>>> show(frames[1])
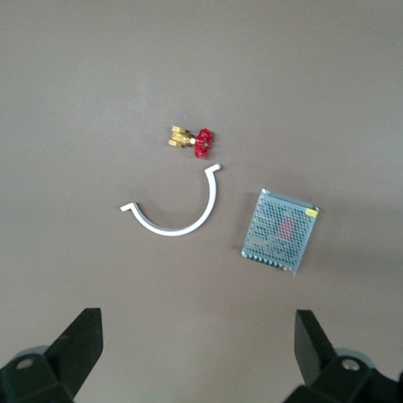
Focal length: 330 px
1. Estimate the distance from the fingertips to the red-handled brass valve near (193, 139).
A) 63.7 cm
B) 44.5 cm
B) 44.5 cm
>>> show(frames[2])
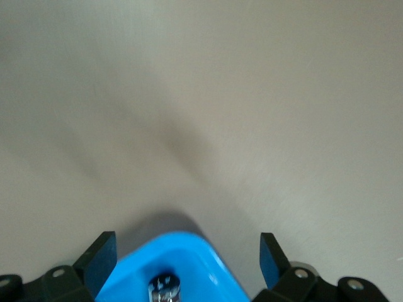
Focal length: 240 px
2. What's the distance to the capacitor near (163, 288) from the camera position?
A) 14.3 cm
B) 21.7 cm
B) 21.7 cm
